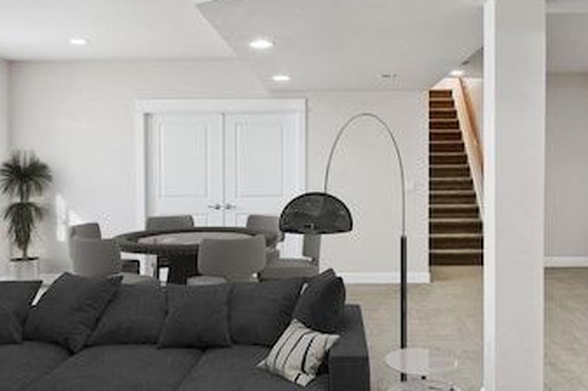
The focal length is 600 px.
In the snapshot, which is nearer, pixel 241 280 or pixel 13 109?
pixel 241 280

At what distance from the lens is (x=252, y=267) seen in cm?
484

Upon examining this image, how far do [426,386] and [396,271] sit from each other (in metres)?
4.83

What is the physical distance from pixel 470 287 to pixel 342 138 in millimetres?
2420

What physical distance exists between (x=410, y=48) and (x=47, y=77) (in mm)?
5008

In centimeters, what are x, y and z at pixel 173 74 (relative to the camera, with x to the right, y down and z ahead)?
(-151, -155, 767)

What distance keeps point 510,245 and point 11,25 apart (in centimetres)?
500

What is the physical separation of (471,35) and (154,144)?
4.60m

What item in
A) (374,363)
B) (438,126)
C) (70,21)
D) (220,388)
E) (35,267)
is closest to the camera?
(220,388)

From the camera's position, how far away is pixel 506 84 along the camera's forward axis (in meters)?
3.34

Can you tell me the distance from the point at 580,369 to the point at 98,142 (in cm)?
608

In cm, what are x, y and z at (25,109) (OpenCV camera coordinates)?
(-340, -111, 782)

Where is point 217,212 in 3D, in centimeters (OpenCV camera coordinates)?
(-96, 21, 772)

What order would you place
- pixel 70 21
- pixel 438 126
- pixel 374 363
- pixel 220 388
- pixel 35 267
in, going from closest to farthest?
pixel 220 388 → pixel 374 363 → pixel 70 21 → pixel 35 267 → pixel 438 126

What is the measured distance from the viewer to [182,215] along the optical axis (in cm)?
718

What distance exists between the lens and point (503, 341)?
340 centimetres

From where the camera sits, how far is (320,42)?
15.4 feet

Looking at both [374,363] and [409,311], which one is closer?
[374,363]

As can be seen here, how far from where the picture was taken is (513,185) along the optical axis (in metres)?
3.37

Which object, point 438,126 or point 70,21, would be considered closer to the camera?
point 70,21

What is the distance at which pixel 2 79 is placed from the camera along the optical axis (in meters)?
7.68

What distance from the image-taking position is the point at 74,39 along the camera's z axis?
6.41 meters

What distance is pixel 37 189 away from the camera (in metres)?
7.60
